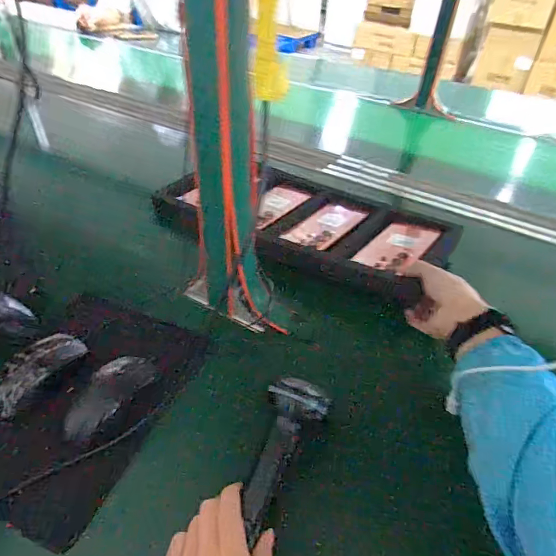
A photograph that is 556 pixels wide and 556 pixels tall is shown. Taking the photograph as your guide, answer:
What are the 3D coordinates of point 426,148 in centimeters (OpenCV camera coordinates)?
(43.6, -38.1, 123.3)

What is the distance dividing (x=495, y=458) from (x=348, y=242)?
0.363 metres

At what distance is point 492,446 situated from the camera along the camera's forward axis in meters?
0.347

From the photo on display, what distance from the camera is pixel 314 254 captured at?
2.057ft

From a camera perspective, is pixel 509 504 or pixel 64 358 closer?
pixel 509 504

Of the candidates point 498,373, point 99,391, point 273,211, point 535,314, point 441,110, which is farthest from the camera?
point 441,110

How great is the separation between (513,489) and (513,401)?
6.7cm

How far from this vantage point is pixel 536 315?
0.898 metres

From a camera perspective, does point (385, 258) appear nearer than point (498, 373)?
No

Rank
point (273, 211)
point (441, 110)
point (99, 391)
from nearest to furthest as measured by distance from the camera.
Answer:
point (99, 391), point (273, 211), point (441, 110)

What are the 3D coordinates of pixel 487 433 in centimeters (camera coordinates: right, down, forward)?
(17.7, 13.1, 35.4)

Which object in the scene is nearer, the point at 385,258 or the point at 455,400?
the point at 455,400

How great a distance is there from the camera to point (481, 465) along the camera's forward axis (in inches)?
13.89

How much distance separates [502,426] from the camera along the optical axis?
0.343 m

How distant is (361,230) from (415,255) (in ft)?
0.331

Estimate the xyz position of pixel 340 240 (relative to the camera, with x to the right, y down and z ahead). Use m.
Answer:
(0.096, -0.058, 0.644)

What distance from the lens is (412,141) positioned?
1.240 m

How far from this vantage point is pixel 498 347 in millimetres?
388

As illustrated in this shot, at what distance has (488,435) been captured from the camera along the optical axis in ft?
1.160

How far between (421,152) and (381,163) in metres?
0.141

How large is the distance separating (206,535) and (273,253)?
0.384m

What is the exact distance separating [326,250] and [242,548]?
0.405 m

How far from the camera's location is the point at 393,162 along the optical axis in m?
1.300
